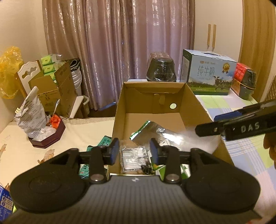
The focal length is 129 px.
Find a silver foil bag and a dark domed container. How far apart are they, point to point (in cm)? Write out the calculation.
Silver foil bag: pixel (155, 132), depth: about 33.2 cm
Dark domed container: pixel (161, 69), depth: about 47.2 cm
Offset in the image plane: about 22.2 cm
Depth offset = 47.2 - 33.2 = 14.0 cm
Distance = sqrt(offset in the image plane^2 + depth offset^2) = sqrt(22.2^2 + 14.0^2) = 26.2 cm
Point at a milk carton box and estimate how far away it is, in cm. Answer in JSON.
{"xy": [209, 72], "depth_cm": 51.1}
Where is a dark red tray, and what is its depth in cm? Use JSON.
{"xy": [47, 139], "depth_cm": 66.0}
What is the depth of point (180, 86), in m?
0.41
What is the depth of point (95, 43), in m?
1.29
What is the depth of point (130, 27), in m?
1.20
